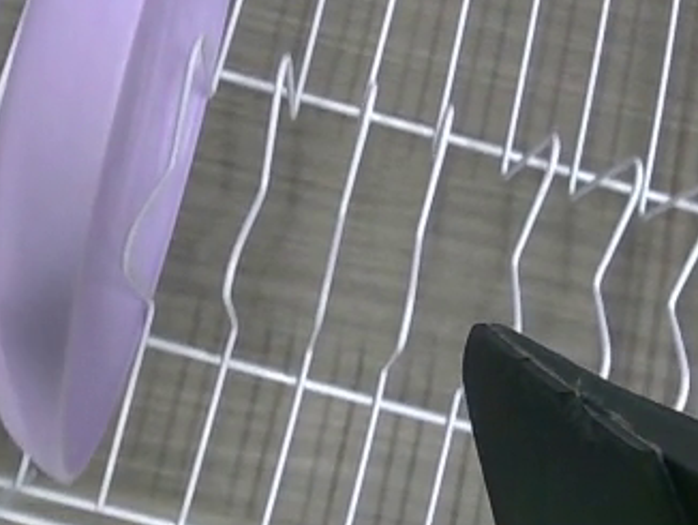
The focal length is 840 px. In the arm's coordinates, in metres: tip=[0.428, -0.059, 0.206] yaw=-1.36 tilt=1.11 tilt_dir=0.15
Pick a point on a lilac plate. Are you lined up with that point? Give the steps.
Lilac plate: pixel (108, 91)
Spot straight below the gripper: (178, 392)
Error right in the image ~ -0.022 m
Error up in the image ~ 0.040 m
Image right, in the arm's axes = (cos(yaw), sin(yaw)) = (cos(-1.36), sin(-1.36)) = (0.209, -0.978)
Image up, in the arm's axes = (-sin(yaw), cos(yaw)) = (0.978, 0.209)
Move = error right * image right + error up * image up = -0.022 * (0.209, -0.978) + 0.040 * (0.978, 0.209) = (0.035, 0.030) m
Goal = tip + move = (0.428, -0.059) + (0.035, 0.030) = (0.463, -0.029) m
Distance to move = sqrt(0.035**2 + 0.030**2) = 0.046 m
Lined up (within 0.02 m)? 0.046 >= 0.02, so no
